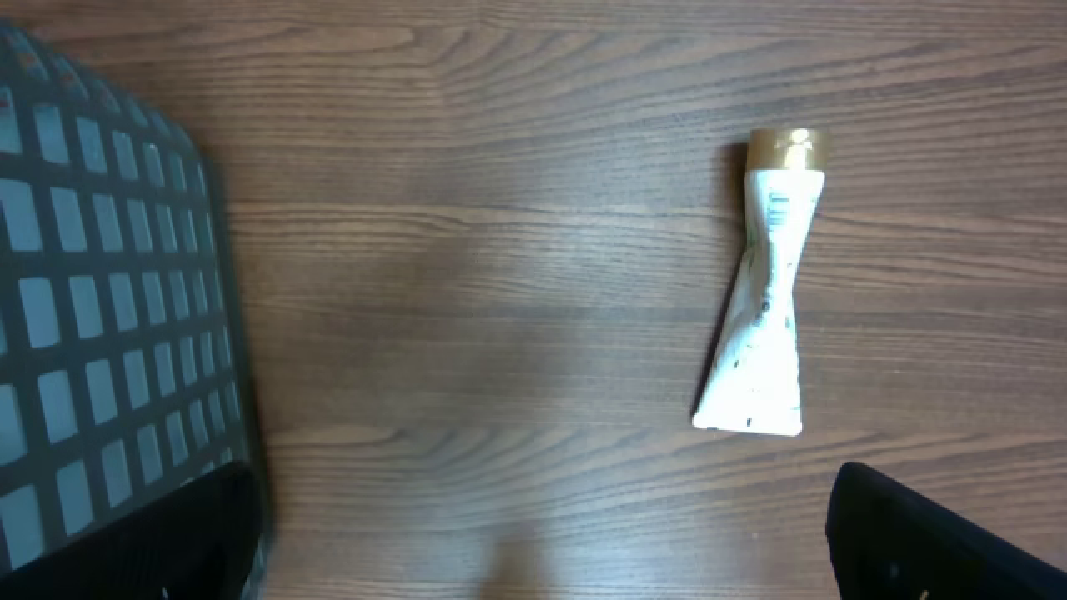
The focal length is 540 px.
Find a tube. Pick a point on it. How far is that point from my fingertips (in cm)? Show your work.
Where the fingertips would meet: pixel (530, 493), depth ≈ 9.5 cm
Tube: pixel (751, 399), depth ≈ 37.4 cm
Forward = object depth - fingertip depth = 37.4 - 9.5 = 27.9 cm
Right of the fingertips ≈ 15.0 cm
Down from the fingertips ≈ 3.4 cm
Straight-line distance = √(forward² + right² + down²) = √(27.9² + 15.0² + 3.4²) = 31.9 cm
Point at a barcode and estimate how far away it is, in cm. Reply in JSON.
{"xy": [779, 200], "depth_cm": 33.3}
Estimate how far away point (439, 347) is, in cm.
39.6
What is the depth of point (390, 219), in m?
0.388
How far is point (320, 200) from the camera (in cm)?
38.7
